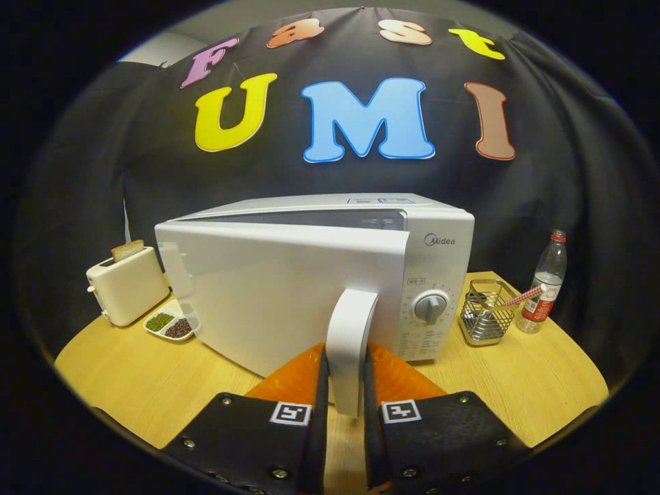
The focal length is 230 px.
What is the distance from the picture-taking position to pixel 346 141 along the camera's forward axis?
53.4 centimetres

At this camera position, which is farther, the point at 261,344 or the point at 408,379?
the point at 261,344

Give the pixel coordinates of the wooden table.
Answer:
[127, 385]

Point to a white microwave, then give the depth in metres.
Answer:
(429, 233), 0.192 metres

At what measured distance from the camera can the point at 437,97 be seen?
43.0 centimetres

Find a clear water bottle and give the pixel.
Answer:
[551, 263]

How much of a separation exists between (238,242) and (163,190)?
0.76 metres

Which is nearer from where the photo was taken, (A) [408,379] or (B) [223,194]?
(A) [408,379]

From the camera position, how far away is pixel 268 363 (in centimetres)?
21.3

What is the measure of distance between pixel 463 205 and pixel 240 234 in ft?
1.86

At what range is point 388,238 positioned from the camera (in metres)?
0.12

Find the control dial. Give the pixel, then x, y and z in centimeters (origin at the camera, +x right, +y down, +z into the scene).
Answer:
(431, 305), at (10.6, 7.0, 21.3)

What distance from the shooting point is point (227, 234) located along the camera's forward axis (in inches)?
6.45

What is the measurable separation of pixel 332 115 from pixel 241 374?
68.5 centimetres

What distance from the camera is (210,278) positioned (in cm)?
19.9

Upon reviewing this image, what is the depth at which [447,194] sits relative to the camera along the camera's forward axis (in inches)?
20.55

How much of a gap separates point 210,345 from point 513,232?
788 mm

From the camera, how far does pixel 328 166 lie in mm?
566

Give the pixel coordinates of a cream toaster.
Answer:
(127, 285)

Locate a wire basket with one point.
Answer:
[485, 316]

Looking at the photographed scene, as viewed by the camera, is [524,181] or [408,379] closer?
[408,379]

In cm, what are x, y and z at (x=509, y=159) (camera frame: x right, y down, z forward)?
(49.8, -29.8, 43.4)

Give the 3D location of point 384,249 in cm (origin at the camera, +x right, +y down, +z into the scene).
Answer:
(2.9, 0.1, 11.6)
